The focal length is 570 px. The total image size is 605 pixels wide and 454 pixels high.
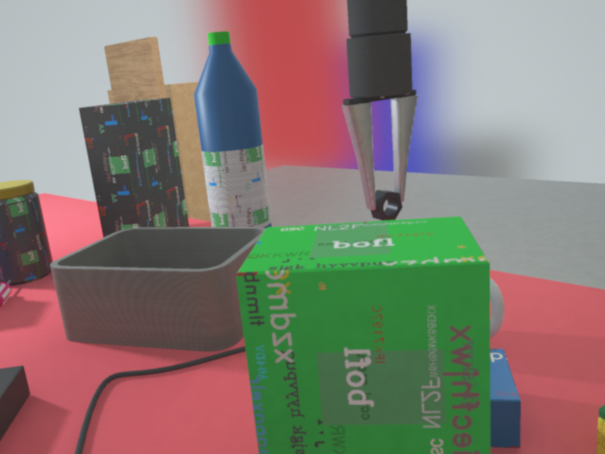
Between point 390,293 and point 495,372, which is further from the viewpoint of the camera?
point 495,372

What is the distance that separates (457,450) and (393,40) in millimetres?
432

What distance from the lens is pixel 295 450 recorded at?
9.02 inches

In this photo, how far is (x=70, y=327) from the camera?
1.919ft

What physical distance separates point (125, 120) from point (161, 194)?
0.145 meters

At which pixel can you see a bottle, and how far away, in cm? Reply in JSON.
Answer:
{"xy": [231, 140], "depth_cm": 76.5}

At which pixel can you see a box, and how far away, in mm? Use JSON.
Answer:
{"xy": [134, 164], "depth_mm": 840}

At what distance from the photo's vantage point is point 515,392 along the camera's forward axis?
367mm

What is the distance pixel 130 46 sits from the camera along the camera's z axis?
91.68 inches

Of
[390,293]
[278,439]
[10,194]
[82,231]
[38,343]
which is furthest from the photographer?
[82,231]

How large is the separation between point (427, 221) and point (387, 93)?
342 millimetres

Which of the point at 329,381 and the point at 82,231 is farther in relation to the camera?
the point at 82,231

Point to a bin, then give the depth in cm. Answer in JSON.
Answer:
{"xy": [156, 293], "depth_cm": 53.9}

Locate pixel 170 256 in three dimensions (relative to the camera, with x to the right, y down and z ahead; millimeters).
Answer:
(-162, 36, 695)

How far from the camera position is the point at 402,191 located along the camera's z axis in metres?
0.638

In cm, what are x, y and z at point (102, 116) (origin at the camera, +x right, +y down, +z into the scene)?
(-28.8, -15.8, 81.4)

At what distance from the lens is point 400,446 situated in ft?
0.732

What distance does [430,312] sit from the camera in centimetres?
20.6

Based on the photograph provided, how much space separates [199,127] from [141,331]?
33.1 centimetres

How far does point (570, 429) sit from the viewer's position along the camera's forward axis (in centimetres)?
38.2
